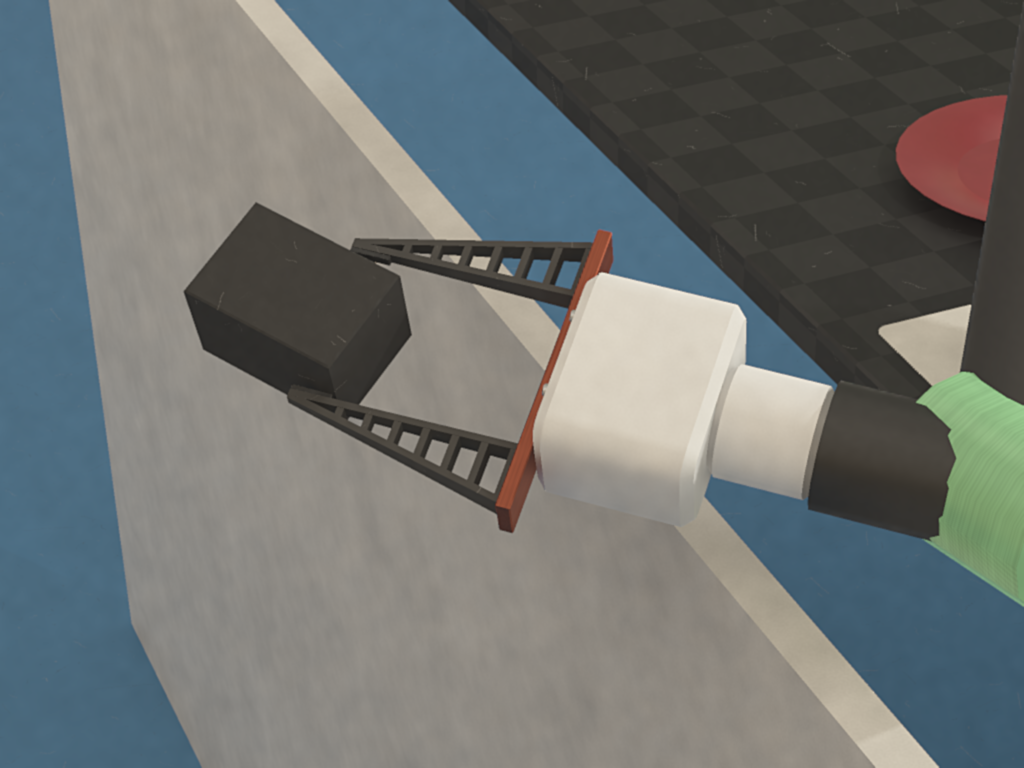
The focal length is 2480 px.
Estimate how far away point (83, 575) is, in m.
2.366
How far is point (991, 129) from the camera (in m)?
1.745
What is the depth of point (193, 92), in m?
1.581
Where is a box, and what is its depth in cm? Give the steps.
Location: (298, 308)
Endpoints: (205, 264), (392, 360)
Apparent size = √((392 - 205)² + (360 - 264)²) = 210 px
Actual size ≈ 8.3 cm
Depth = focal length · actual size / apparent size = 2480 · 8.3 / 210 = 98.0 cm
